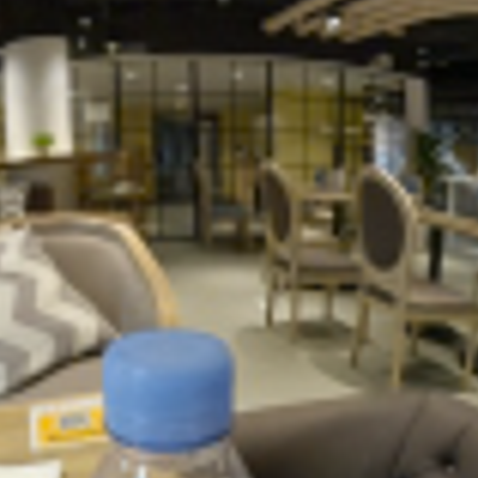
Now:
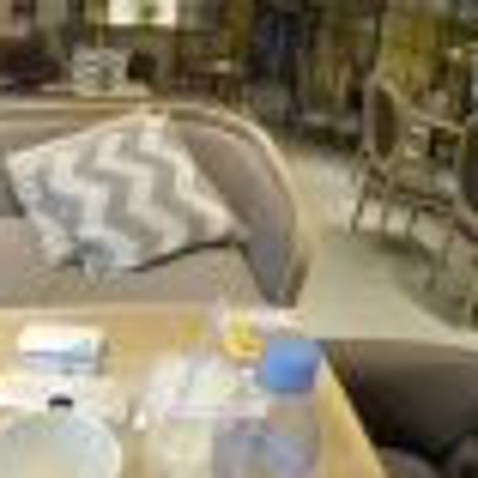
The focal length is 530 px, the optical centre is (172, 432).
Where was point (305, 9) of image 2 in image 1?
[199, 117]
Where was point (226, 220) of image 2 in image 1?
[96, 327]
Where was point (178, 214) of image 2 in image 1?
[43, 329]
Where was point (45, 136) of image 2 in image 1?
out of view
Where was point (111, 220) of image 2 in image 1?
out of view
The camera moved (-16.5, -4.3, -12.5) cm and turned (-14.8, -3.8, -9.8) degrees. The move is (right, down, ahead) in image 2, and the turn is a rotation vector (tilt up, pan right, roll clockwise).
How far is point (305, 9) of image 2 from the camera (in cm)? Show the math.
Same point in image 1: (199, 117)
Lens distortion: too large to triangulate
Depth by eye ≈ 442.1 cm
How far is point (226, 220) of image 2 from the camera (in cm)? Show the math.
Same point in image 1: (96, 327)
Lens distortion: too large to triangulate
Depth by eye ≈ 126.4 cm
